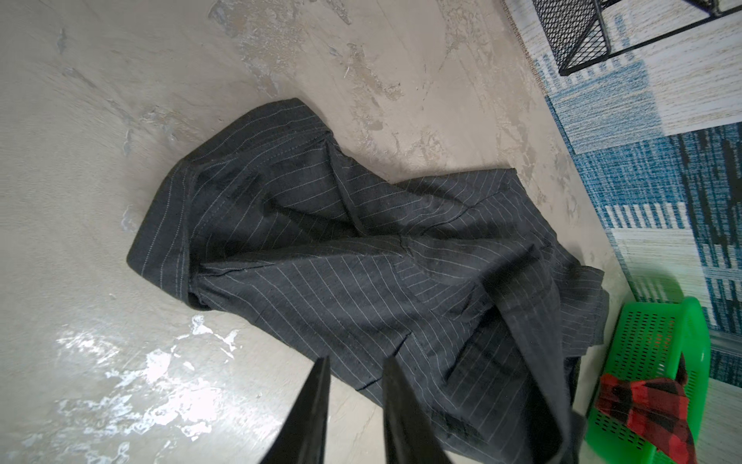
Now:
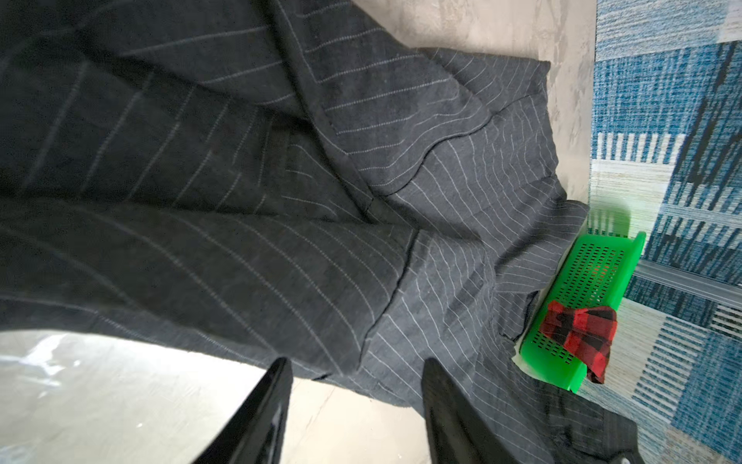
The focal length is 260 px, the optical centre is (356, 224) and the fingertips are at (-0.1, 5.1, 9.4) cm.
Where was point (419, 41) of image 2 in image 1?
[412, 174]
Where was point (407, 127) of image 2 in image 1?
[403, 223]
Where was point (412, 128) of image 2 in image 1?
[406, 223]
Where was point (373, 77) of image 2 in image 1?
[383, 201]
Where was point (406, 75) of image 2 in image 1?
[398, 200]
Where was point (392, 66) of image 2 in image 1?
[392, 195]
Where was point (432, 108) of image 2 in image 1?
[416, 212]
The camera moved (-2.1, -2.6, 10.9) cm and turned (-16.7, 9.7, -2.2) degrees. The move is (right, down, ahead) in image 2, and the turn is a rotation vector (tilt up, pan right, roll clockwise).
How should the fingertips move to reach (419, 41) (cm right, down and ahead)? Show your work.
Same point in image 1: (412, 174)
Lens distortion: small, but non-square pixels can throw off triangulation
Estimated depth ≈ 16.7 cm
Right of the camera ≈ 4.1 cm
Down from the camera ≈ -11.0 cm
Offset = (right, down, depth) - fingertips = (4.1, -11.0, 16.7) - (-0.1, 5.1, 9.4) = (4.2, -16.1, 7.3) cm
Is that point where the fingertips would close? no
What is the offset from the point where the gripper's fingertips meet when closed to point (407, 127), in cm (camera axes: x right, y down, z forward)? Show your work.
Same point in image 1: (403, 223)
Lens distortion: small
Without the rotation = (403, 223) rotated by (16.7, -9.7, 2.2) degrees = (361, 146)
Disparity in x = 361 - 407 = -46 px
Pixels from centre = 361 - 356 = 5 px
Depth = (focal length * move right - pixels from centre * move ahead) / disparity = (260 * (-2.1) - 5 * 10.9) / (-46) = (-546 - 54.5) / (-46) = -600.5 / (-46) = 13.1 cm
Right of the camera ≈ 2.6 cm
Down from the camera ≈ -4.6 cm
Offset = (right, down, depth) - fingertips = (2.6, -4.6, 13.1) - (-0.1, 5.1, 9.4) = (2.7, -9.7, 3.7) cm
Is that point where the fingertips would close? no
